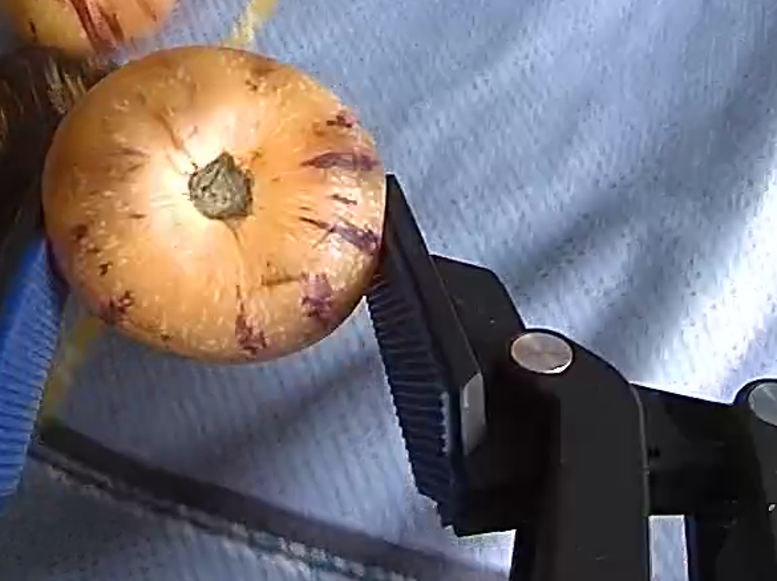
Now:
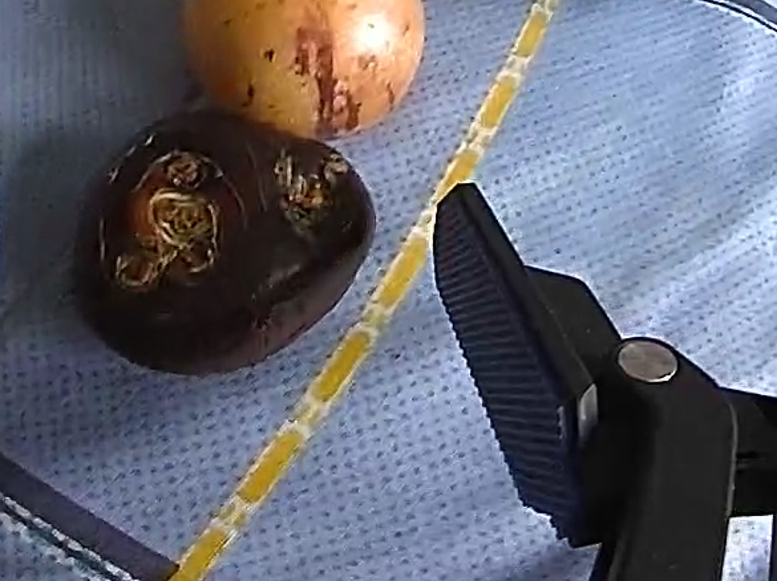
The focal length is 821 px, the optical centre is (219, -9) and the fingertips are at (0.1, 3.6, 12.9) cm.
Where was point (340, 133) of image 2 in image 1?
[112, 43]
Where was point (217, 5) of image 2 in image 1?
out of view
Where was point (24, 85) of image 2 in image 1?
out of view
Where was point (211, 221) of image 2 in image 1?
[1, 122]
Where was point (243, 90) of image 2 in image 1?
[28, 27]
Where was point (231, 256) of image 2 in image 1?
[14, 143]
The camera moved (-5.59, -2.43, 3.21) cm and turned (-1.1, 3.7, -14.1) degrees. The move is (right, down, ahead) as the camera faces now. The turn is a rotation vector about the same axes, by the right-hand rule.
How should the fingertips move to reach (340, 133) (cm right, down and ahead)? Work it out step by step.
In image 1: (112, 43)
Lens distortion: small
Without the rotation = (112, 43) rotated by (1.1, -3.7, 14.1) degrees = (51, -7)
Shift in x = 51 − 340 = -289 px
Pixels from centre = 51 − 219 = -168 px
Depth = (focal length × move right − pixels from centre × move ahead) / shift = (821 × (-5.59) − (-168) × 3.21) / (-289) = (-4589.39 − (-539.28)) / (-289) = -4050.11 / (-289) = 14.0 cm
Right of the camera = (x − centre x) × depth / focal length = (340 − 219) × 14.0 / 821 = 2.1 cm
Down from the camera = (y − centre y) × depth / focal length = (133 − (-9)) × 14.0 / 821 = 2.4 cm
Offset = (right, down, depth) − fingertips = (2.1, 2.4, 14.0) − (0.1, 3.6, 12.9) = (2.0, -1.2, 1.1) cm
Between the fingers? maybe
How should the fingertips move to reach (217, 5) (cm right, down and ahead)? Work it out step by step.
In image 1: out of view, so can't triangulate
Depth ≈ 13.9 cm
Right of the camera = (x − centre x) × depth / focal length = (217 − 219) × 13.9 / 821 = 0.0 cm
Down from the camera = (y − centre y) × depth / focal length = (5 − (-9)) × 13.9 / 821 = 0.2 cm
Offset = (right, down, depth) − fingertips = (0.0, 0.2, 13.9) − (0.1, 3.6, 12.9) = (-0.1, -3.4, 1.0) cm
Between the fingers? no
